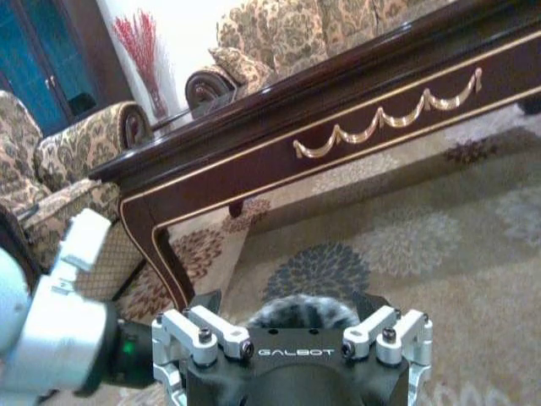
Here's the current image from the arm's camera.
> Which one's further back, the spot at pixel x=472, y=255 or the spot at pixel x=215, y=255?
spot at pixel x=215, y=255
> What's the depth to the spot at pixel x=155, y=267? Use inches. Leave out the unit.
37.3
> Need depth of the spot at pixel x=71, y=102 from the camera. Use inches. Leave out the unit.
107.4
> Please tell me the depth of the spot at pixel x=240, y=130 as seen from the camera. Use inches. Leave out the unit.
29.7
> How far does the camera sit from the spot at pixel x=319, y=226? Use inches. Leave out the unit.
46.9
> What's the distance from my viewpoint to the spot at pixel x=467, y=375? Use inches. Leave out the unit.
21.7
